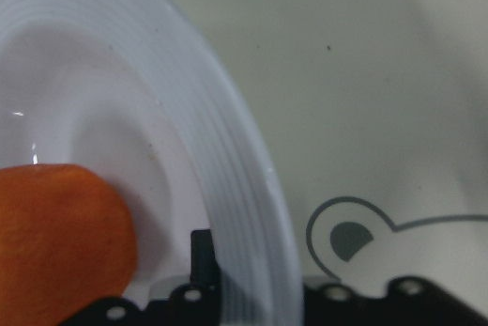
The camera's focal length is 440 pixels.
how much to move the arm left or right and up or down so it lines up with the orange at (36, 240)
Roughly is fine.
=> Left: 0.06 m / up: 0.01 m
